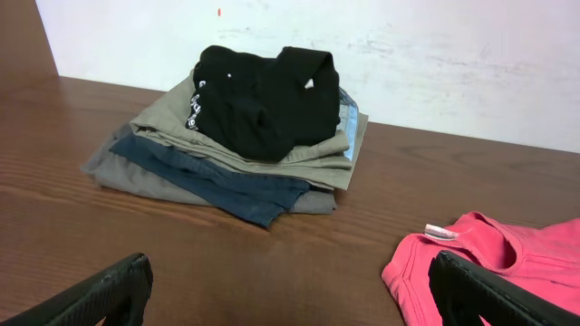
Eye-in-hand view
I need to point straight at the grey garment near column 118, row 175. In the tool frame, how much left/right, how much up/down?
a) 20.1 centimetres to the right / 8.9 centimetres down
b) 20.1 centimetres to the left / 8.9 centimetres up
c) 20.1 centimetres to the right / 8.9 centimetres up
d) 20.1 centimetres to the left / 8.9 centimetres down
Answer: d
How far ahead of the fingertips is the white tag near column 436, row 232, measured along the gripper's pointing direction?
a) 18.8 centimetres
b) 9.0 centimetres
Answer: a
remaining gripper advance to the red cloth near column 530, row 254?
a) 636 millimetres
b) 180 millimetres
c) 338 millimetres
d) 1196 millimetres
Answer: b
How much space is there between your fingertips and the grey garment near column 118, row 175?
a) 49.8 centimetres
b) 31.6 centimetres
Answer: b
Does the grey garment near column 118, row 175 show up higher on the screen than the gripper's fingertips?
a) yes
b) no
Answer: a
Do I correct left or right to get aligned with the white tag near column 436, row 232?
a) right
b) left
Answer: a
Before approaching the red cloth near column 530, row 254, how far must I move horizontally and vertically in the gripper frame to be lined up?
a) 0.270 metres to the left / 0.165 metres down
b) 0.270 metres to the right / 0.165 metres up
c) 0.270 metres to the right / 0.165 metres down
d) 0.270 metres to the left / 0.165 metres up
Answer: c
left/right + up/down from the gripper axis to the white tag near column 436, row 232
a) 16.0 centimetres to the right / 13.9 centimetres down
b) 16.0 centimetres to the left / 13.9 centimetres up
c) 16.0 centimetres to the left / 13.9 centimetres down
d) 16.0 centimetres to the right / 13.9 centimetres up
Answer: a
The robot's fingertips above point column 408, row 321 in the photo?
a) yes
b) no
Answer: a
